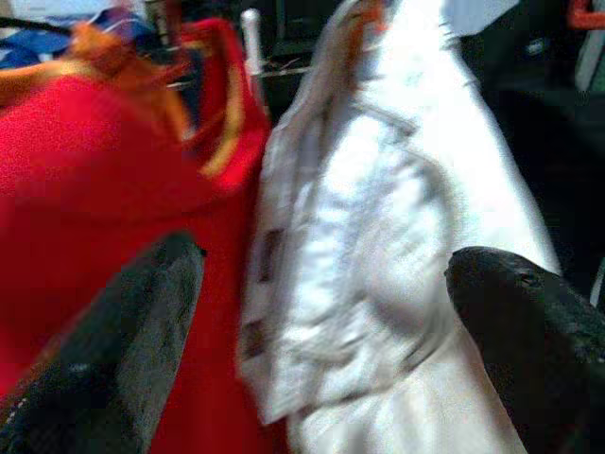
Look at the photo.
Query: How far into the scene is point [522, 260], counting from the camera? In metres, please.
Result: Estimated at 0.085 m.
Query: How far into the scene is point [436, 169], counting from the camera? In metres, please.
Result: Estimated at 0.163 m.
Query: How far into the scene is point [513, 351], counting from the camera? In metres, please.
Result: Estimated at 0.077 m.
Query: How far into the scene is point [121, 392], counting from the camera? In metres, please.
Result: Estimated at 0.061 m.
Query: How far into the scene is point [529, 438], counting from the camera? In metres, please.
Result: Estimated at 0.074 m.
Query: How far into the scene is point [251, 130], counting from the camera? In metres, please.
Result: Estimated at 0.295 m.
